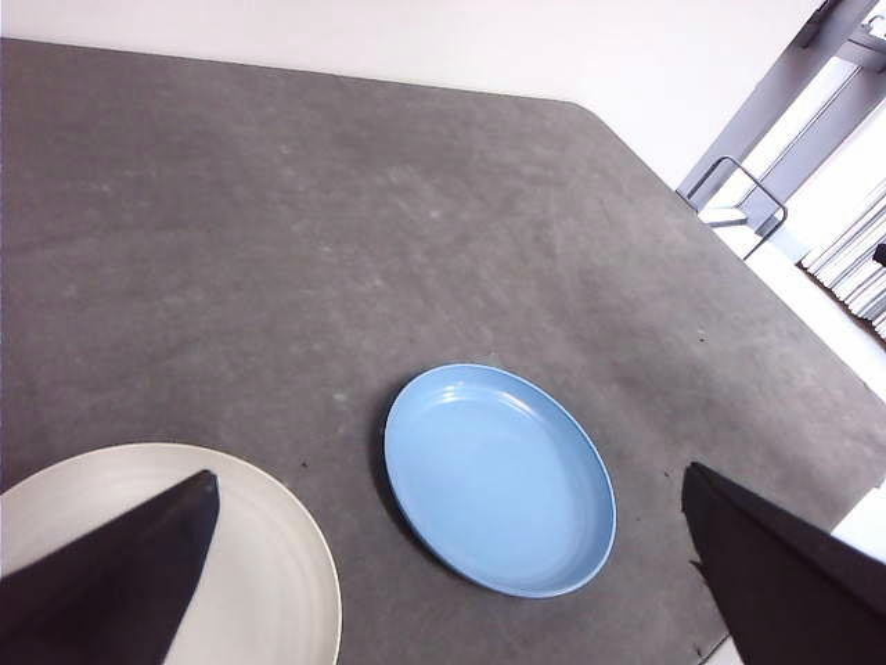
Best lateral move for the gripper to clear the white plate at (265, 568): right.
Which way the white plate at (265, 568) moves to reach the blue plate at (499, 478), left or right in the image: right.
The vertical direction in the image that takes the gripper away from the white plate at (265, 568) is up.
